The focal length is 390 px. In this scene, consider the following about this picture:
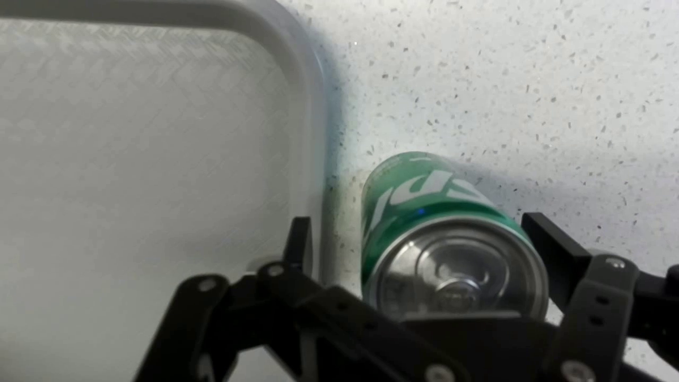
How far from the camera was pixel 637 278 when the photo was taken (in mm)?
115

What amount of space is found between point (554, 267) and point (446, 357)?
8.1 cm

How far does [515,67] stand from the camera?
0.196m

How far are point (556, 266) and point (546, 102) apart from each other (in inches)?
4.08

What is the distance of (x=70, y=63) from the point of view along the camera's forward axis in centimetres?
20.4

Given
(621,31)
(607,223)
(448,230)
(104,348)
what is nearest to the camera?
(448,230)

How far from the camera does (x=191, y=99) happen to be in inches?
8.11

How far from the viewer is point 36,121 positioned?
0.212 metres

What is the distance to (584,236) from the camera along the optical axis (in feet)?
0.716

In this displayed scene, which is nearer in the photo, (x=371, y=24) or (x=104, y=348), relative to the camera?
(x=371, y=24)

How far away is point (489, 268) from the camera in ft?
0.392

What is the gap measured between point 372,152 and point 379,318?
0.135 m

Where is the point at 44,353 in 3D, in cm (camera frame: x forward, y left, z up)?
(25.2, 19.4, -10.8)

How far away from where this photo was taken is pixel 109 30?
7.82 inches

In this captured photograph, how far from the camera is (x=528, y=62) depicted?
196 millimetres

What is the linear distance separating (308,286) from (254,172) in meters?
0.123

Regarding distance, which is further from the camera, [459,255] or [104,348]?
[104,348]

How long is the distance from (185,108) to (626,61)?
0.227 meters

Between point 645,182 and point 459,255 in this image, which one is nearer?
point 459,255

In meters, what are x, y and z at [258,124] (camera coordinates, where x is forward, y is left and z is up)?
(0.208, 0.045, 0.033)

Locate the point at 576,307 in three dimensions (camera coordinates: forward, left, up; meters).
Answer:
(0.087, -0.052, -0.027)

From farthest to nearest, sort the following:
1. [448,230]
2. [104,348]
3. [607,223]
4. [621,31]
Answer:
[104,348] → [607,223] → [621,31] → [448,230]
